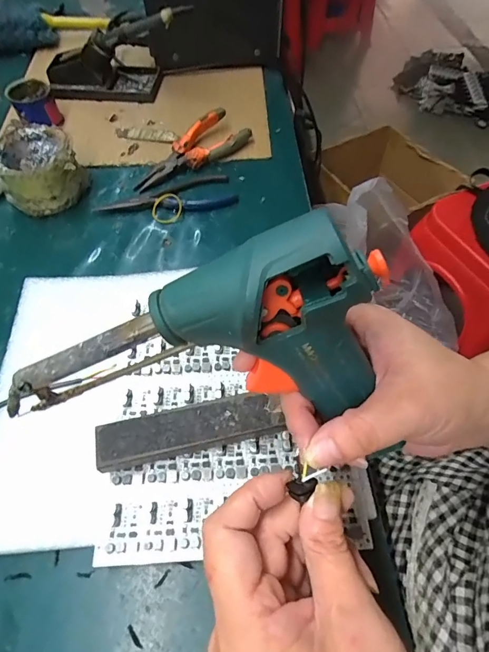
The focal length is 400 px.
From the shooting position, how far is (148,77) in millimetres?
579

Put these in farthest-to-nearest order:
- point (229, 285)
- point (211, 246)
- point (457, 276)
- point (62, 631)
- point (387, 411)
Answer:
point (457, 276) > point (211, 246) > point (62, 631) > point (387, 411) > point (229, 285)

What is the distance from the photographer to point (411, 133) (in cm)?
186.6

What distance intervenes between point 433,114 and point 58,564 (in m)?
2.12

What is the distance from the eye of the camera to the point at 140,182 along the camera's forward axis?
1.562 feet

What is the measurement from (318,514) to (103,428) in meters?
0.16

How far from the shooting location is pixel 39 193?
426mm

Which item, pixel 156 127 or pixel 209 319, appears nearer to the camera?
pixel 209 319

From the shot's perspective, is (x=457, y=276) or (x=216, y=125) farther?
(x=457, y=276)

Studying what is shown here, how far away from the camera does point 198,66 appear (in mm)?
570

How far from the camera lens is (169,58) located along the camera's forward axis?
0.58m

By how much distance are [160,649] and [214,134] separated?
51.4 cm

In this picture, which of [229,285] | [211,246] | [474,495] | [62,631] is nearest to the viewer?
[229,285]

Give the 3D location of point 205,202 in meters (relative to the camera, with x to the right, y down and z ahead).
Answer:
(-0.044, -0.137, 0.446)

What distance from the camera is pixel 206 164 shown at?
489 millimetres

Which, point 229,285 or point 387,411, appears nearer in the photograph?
point 229,285

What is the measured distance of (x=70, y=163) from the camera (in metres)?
0.43

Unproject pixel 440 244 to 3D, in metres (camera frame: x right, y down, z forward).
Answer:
(0.392, -0.163, 0.802)

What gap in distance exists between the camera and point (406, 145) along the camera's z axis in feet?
3.53

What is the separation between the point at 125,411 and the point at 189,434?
2.50 inches

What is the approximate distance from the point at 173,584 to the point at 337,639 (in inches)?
5.82

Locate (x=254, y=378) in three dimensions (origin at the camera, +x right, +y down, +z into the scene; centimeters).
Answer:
(0.5, 2.7, 20.6)

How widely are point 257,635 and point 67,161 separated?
1.459ft
